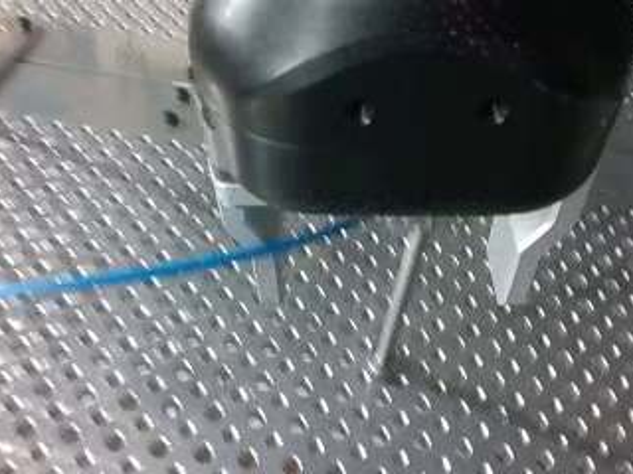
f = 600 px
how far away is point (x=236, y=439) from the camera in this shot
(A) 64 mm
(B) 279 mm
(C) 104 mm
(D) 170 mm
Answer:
(B)
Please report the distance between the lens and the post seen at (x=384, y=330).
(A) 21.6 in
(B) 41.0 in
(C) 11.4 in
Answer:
(C)
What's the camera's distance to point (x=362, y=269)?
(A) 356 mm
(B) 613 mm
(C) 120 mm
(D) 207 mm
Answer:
(A)
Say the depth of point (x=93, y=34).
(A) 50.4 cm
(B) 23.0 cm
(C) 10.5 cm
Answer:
(A)
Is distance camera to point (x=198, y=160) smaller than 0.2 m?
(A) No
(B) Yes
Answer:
(A)
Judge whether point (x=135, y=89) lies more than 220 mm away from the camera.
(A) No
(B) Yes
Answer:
(B)
